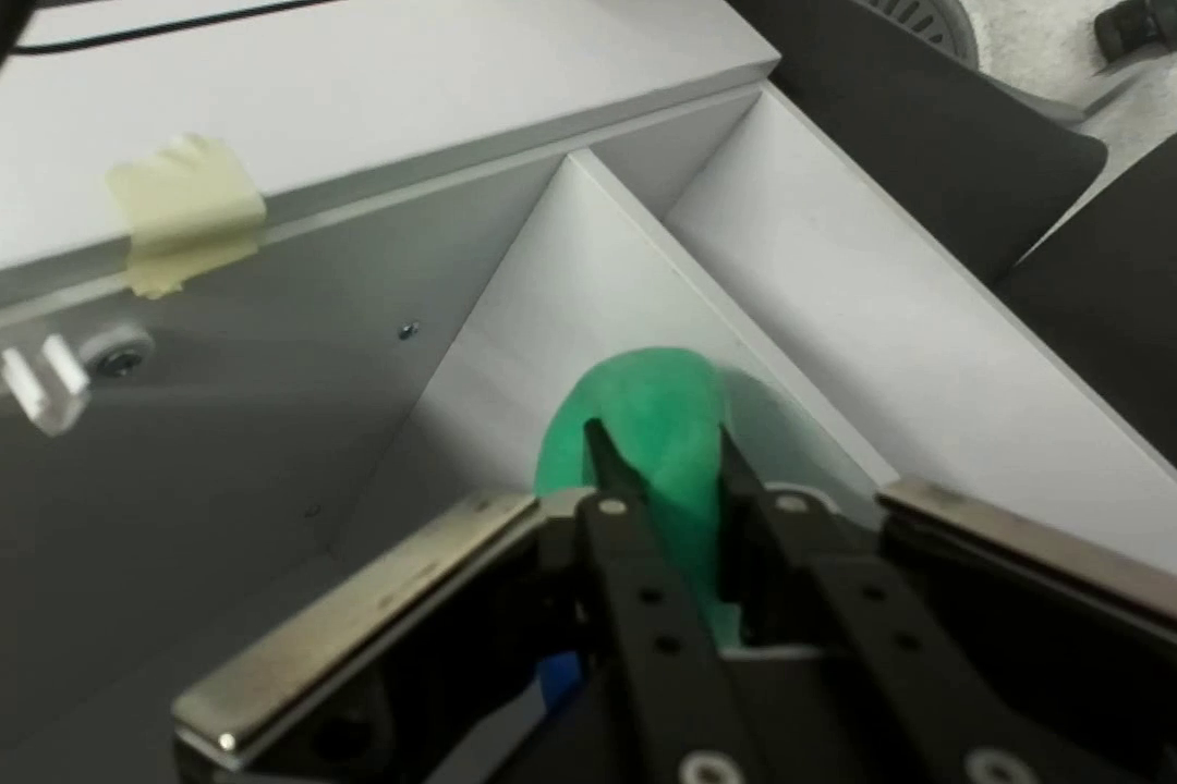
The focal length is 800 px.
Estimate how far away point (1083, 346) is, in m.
0.304
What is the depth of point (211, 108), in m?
0.149
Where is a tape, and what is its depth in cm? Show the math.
Location: (191, 205)
Endpoints: (131, 235), (250, 182)
Span in the image = √((250 - 131)² + (235 - 182)²) = 130 px
Physical span ≈ 2.3 cm
Distance from the camera = focal length · physical span / span in the image = 800 · 2.3 / 130 = 14.2 cm
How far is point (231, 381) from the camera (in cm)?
18.9
